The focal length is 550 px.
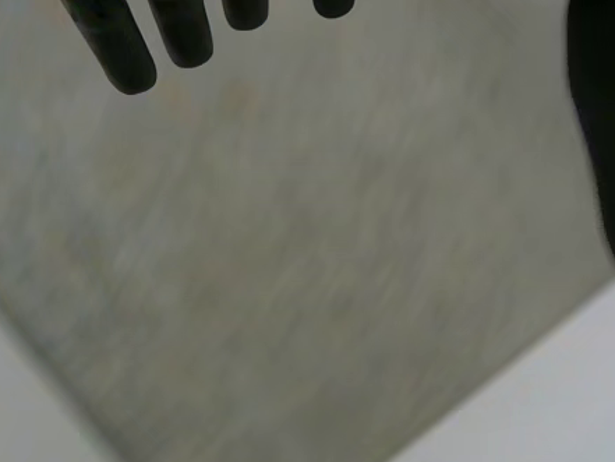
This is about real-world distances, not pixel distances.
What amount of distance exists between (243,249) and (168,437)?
0.209 m

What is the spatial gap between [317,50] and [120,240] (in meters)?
0.281

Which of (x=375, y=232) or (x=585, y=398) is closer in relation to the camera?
(x=585, y=398)

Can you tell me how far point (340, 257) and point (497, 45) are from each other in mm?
291

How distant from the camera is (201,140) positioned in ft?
1.864

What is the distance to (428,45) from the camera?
0.579m

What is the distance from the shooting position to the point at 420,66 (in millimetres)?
579

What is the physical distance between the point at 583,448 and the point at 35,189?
21.57 inches

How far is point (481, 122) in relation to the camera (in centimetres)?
58.7

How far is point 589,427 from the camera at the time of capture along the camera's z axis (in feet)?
1.408

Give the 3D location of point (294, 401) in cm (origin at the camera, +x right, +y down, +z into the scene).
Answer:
(-1.2, 18.0, 58.8)

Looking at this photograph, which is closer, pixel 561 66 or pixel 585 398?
pixel 585 398

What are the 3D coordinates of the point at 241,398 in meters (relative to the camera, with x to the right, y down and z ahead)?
(-0.068, 0.175, 0.584)

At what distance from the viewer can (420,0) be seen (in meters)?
0.576

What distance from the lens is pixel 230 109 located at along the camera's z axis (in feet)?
1.865

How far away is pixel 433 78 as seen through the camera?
1.906 feet

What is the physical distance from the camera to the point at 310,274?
582mm

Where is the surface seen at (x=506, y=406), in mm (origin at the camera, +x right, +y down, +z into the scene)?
(199, 175, 535)

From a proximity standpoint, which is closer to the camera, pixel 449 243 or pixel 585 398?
pixel 585 398

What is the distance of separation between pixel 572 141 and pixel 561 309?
190mm

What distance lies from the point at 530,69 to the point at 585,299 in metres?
0.268
